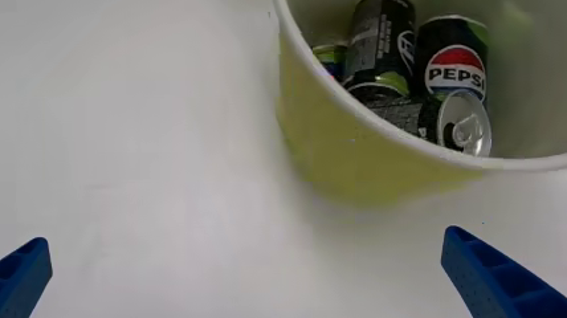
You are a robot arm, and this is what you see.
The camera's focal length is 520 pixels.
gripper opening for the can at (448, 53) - 4.9 centimetres
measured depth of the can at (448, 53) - 37.4 centimetres
